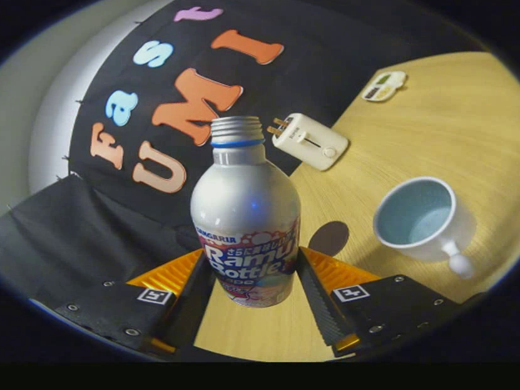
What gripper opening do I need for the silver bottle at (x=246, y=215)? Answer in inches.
roughly 2.4 inches
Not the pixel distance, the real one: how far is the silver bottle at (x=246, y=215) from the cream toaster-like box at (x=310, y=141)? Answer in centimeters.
Roughly 44.8 centimeters in a straight line.
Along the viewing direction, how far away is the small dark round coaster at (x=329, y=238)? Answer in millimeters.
Maybe 353 millimeters.
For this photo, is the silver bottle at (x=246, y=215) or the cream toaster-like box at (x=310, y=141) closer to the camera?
The silver bottle is closer.
